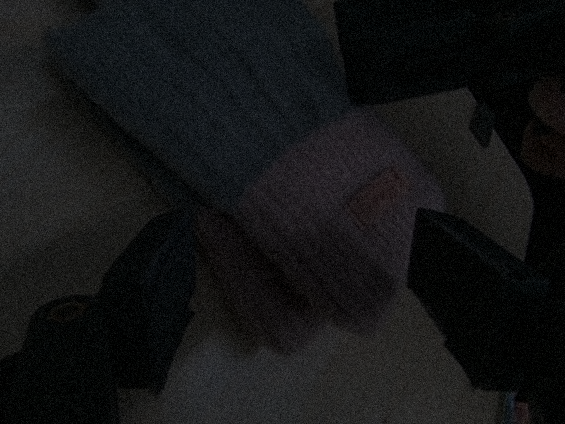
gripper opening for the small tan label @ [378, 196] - 1.2 centimeters
